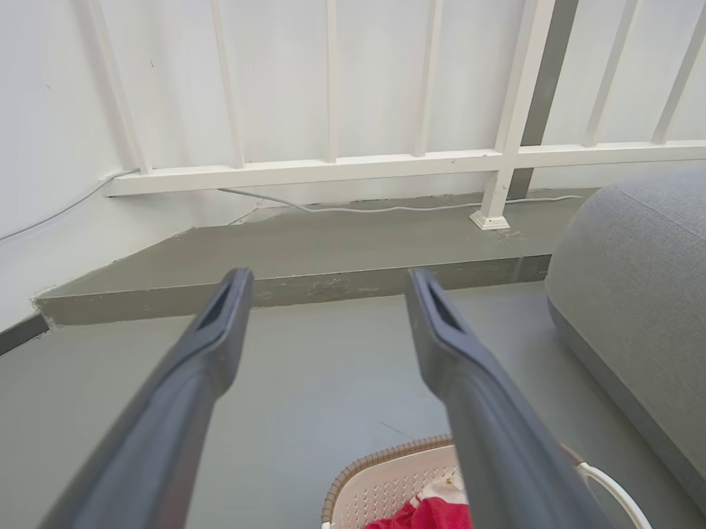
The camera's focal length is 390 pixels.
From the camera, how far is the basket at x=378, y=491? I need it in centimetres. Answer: 43.1 cm.
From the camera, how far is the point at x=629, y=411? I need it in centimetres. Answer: 56.0 cm.
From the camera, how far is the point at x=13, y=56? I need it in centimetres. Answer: 52.2 cm.
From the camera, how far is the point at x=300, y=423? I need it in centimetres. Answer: 58.9 cm.
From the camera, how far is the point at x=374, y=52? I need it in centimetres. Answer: 90.8 cm.
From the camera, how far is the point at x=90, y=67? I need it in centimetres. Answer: 61.7 cm.
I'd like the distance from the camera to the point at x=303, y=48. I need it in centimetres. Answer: 86.8 cm.
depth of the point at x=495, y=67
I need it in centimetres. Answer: 98.3 cm.
